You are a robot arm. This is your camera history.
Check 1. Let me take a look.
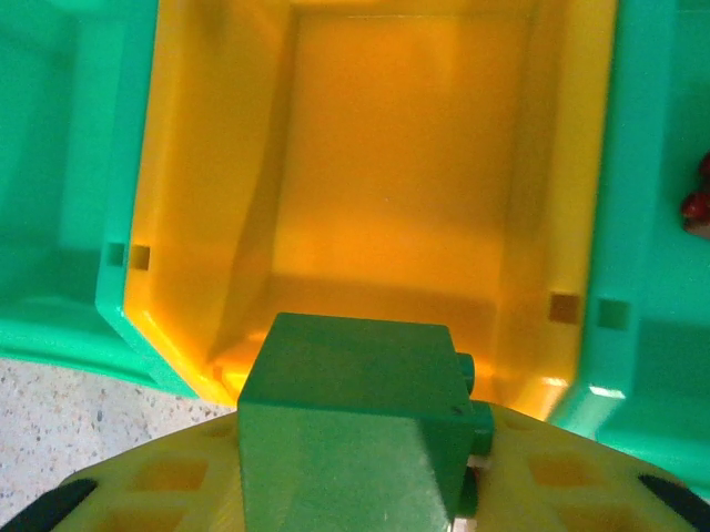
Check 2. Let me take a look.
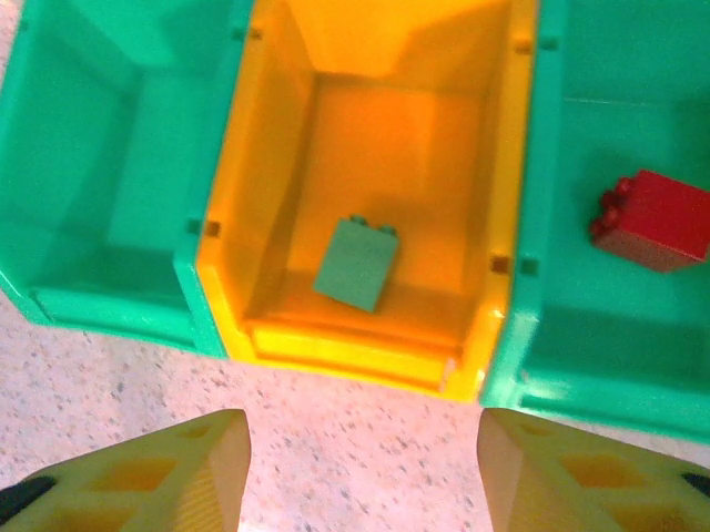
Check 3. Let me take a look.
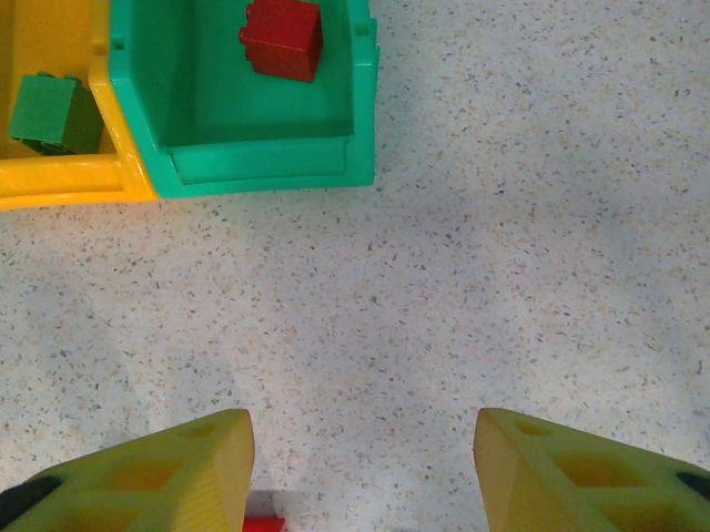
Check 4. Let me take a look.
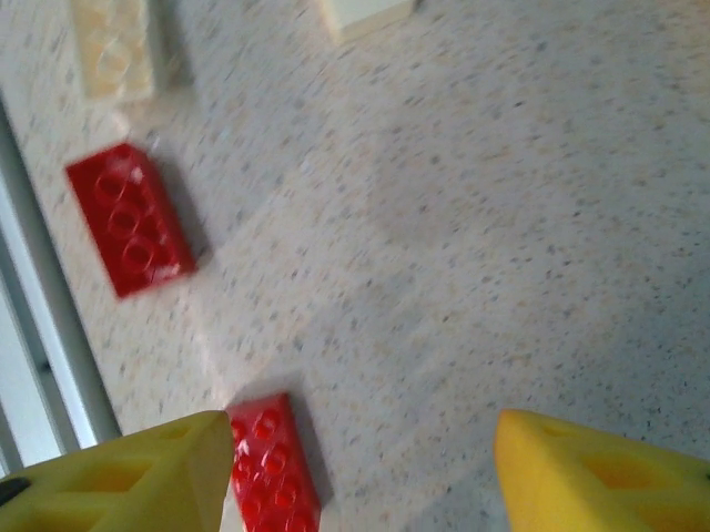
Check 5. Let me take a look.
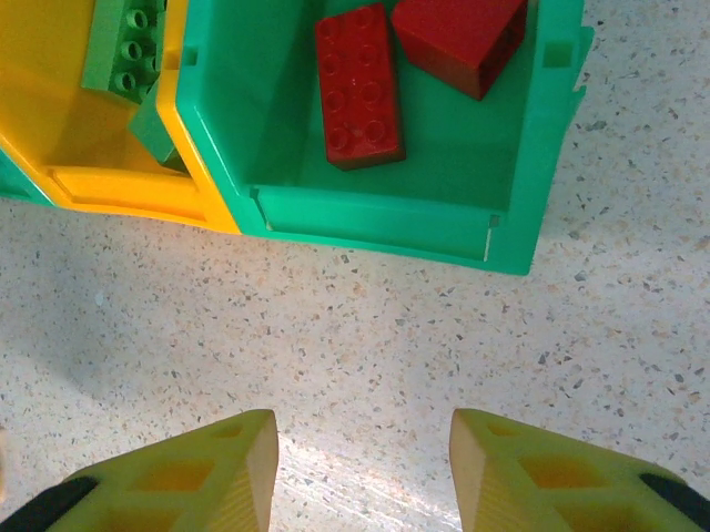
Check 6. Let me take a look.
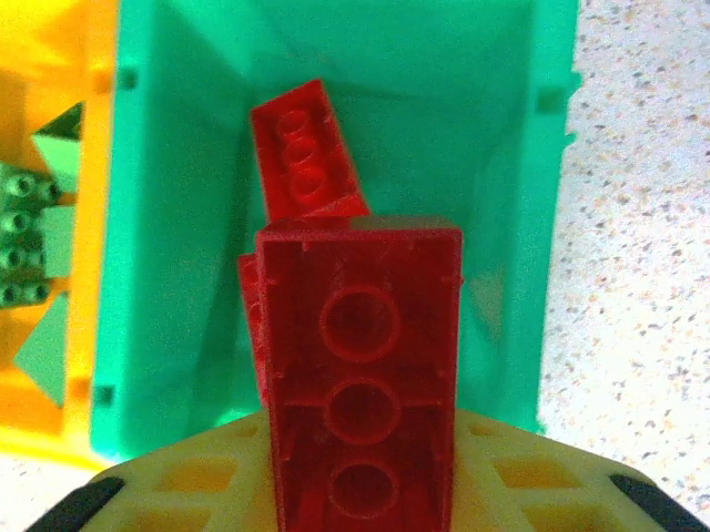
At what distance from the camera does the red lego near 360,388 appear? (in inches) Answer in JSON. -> {"value_in": 3.1}
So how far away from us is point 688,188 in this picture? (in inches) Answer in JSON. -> {"value_in": 6.7}
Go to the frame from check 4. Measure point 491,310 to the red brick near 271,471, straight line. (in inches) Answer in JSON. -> {"value_in": 4.9}
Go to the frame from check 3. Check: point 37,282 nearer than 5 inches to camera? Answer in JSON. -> {"value": false}
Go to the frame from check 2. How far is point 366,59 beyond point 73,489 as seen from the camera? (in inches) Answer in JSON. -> {"value_in": 6.9}
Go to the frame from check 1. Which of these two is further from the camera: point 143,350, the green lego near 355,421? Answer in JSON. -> {"value": "point 143,350"}
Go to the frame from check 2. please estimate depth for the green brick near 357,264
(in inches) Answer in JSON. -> {"value_in": 8.3}
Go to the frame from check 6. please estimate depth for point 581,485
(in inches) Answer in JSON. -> {"value_in": 2.4}
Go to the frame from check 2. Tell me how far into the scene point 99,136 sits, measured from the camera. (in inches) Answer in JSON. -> {"value_in": 10.3}
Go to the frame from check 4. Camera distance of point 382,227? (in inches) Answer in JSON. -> {"value_in": 8.2}
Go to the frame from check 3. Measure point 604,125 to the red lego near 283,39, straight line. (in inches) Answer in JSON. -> {"value_in": 8.0}
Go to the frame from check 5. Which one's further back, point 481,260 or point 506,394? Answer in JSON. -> {"value": "point 506,394"}
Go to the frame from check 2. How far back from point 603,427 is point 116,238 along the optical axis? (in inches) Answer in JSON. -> {"value_in": 2.2}
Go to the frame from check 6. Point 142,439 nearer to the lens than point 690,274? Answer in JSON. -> {"value": true}
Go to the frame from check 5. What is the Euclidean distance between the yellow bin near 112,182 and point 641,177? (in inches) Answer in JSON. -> {"value_in": 9.1}
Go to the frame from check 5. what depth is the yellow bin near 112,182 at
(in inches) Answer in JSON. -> {"value_in": 8.1}
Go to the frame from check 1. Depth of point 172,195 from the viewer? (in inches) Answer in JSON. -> {"value_in": 5.1}
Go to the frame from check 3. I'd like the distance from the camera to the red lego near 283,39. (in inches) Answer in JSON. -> {"value_in": 9.7}
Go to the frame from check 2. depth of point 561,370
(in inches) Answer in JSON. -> {"value_in": 7.1}
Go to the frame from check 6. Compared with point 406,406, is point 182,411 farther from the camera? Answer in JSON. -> {"value": true}
